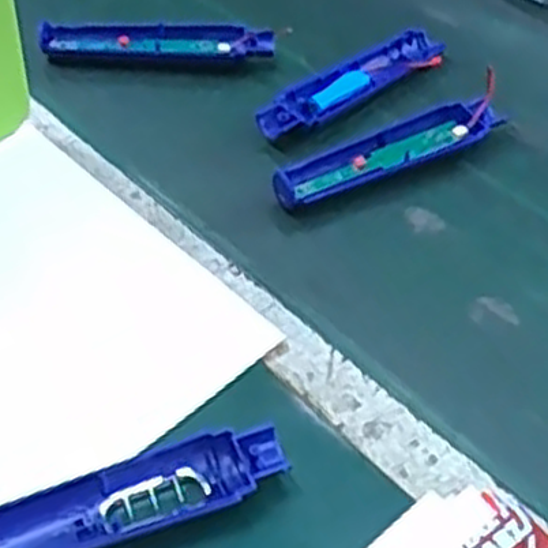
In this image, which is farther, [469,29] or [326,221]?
[469,29]

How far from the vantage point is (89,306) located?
0.56m

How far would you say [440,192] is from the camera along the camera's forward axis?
64.6 cm

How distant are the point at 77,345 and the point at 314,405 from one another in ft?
0.44

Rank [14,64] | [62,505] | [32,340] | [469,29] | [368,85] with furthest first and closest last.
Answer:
1. [469,29]
2. [368,85]
3. [14,64]
4. [32,340]
5. [62,505]

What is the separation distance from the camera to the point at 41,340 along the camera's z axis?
21.58 inches

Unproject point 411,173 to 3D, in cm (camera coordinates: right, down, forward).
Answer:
(9.1, -6.7, 65.1)

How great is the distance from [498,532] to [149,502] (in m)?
0.16

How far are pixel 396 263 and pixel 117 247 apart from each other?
17.0cm

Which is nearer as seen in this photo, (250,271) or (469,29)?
(250,271)

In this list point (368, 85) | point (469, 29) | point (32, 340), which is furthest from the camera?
point (469, 29)

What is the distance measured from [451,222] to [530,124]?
11.8 cm

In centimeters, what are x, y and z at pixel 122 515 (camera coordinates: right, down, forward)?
(-7.2, 11.4, 47.7)

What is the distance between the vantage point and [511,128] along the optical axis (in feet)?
2.25

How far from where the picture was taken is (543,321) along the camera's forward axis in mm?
578

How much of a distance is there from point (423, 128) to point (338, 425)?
241 mm

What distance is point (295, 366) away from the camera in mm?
542

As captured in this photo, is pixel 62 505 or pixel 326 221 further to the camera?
pixel 326 221

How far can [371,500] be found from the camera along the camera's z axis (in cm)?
48.6

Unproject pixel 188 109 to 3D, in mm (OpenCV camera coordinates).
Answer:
(-64, -122, 725)

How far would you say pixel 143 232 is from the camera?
601 millimetres

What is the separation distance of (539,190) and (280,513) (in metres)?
0.30

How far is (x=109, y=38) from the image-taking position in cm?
73.9
